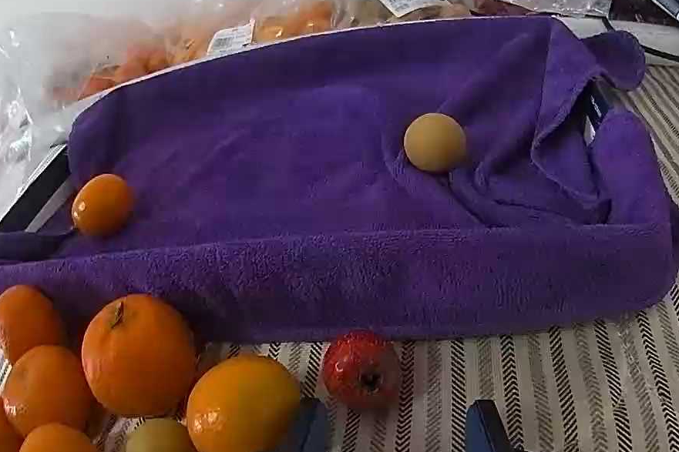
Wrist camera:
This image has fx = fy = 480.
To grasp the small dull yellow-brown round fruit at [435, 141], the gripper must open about 2.7 centimetres.
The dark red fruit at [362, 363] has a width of 2.2 centimetres.
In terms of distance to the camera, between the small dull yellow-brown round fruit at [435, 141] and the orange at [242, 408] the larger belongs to the small dull yellow-brown round fruit.
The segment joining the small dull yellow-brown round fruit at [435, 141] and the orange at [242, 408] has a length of 13.0 centimetres.
